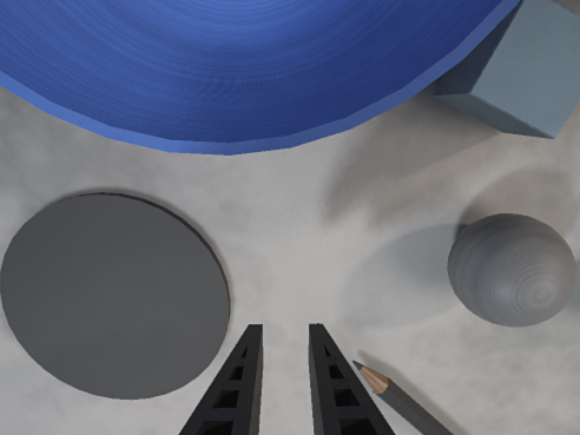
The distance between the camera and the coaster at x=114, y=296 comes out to 156 millimetres.
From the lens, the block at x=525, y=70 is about 107 millimetres away.
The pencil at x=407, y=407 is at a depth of 164 millimetres.
